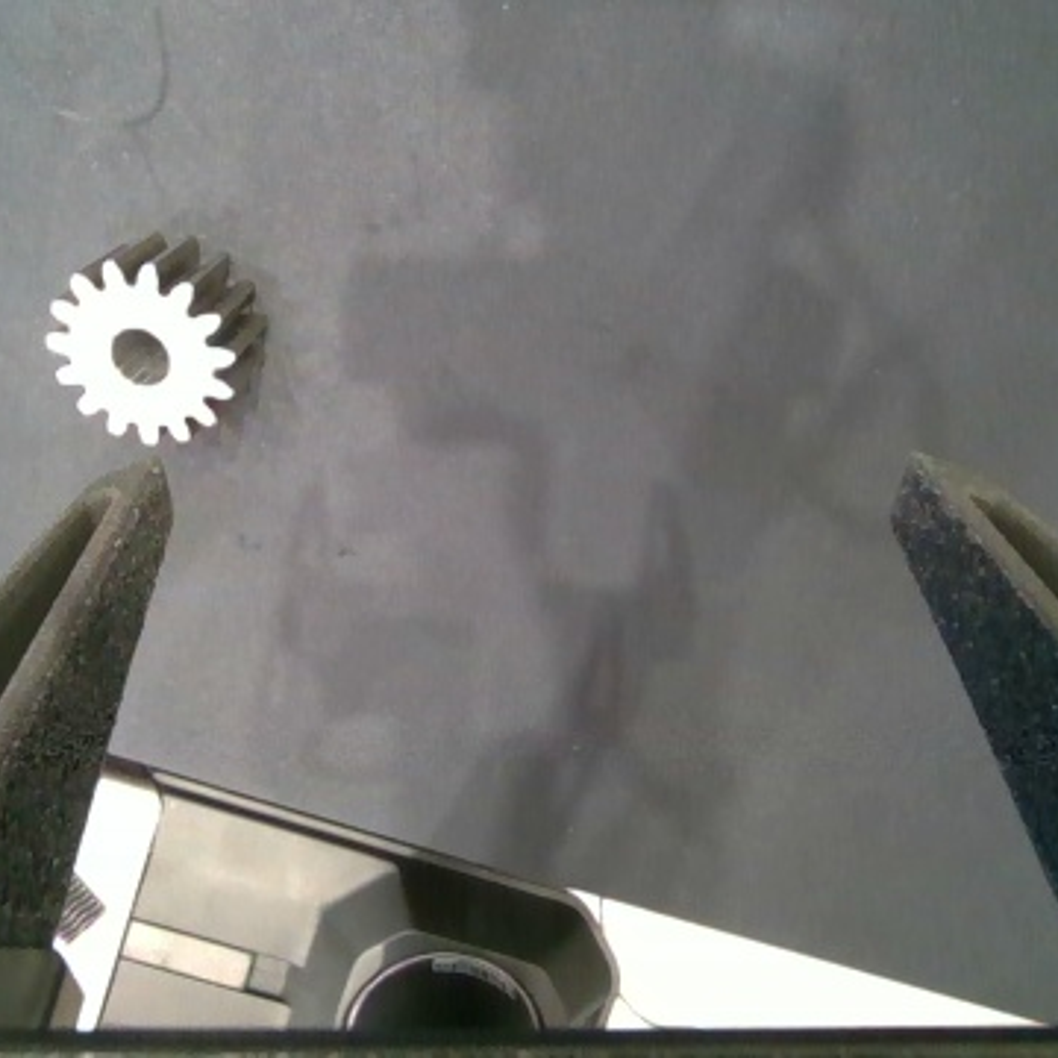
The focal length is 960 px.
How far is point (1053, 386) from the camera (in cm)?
24.8
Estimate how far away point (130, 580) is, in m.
0.114
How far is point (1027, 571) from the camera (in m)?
0.099
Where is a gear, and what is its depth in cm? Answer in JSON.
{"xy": [154, 312], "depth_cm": 23.9}
